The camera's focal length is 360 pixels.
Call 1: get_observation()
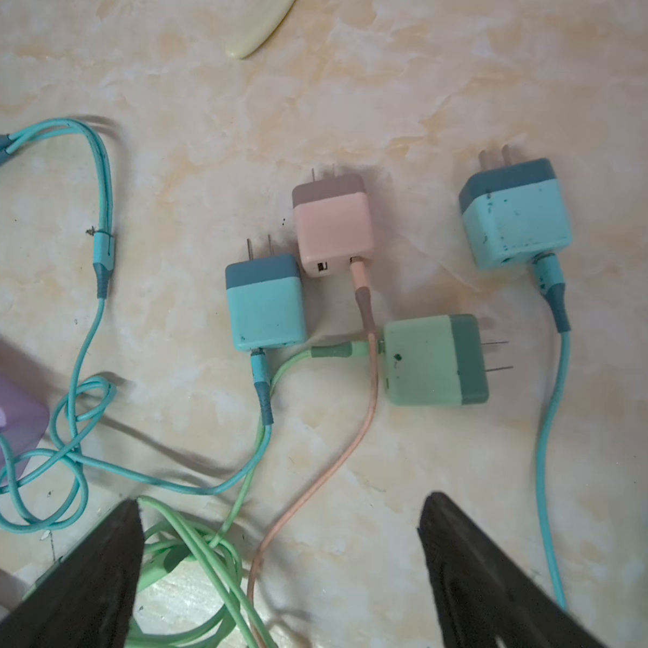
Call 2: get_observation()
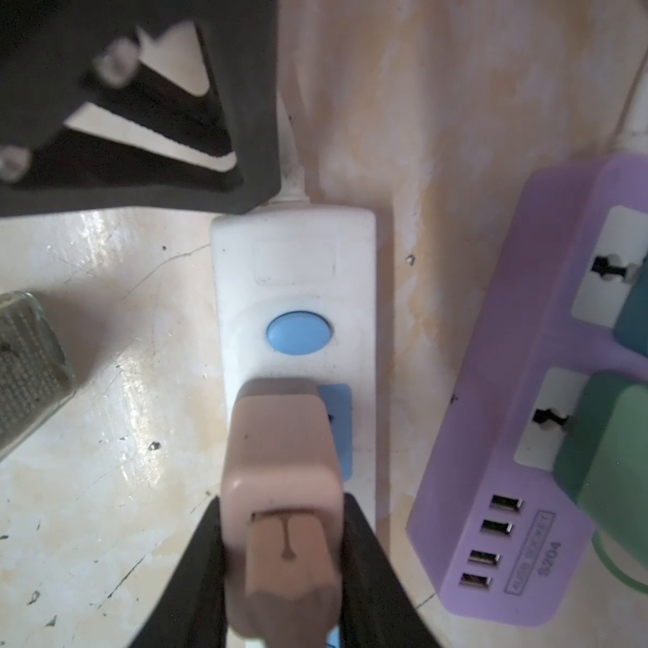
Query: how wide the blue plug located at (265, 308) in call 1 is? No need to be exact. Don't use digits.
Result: four centimetres
